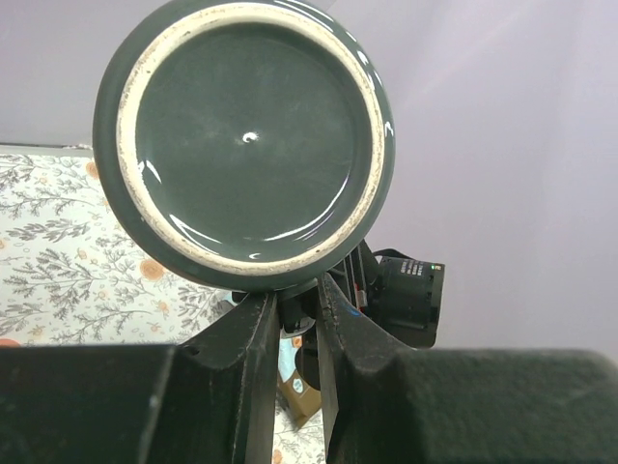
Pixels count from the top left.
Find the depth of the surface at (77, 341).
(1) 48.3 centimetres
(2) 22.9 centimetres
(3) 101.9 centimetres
1
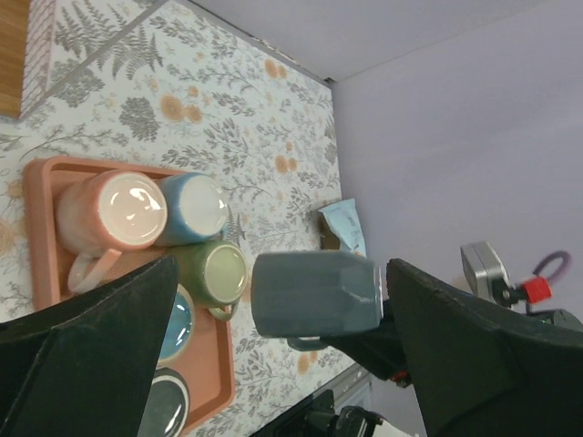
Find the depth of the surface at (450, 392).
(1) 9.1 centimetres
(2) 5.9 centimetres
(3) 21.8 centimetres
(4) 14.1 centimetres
1
